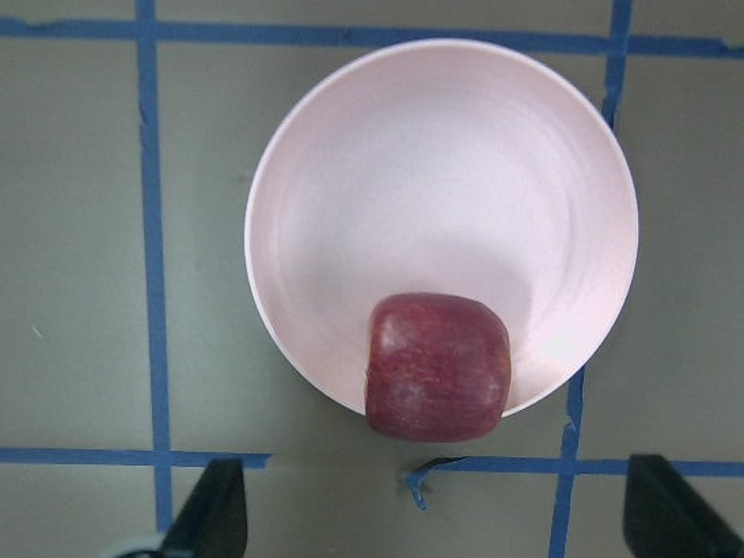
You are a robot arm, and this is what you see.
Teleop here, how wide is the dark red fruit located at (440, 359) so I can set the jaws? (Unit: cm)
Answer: That'd be about 6.4cm.
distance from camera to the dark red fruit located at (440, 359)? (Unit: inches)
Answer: Somewhere near 11.0in.
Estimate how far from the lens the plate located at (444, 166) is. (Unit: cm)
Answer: Looks like 33.1cm.
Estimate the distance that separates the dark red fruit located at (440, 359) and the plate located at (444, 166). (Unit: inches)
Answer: About 4.3in.
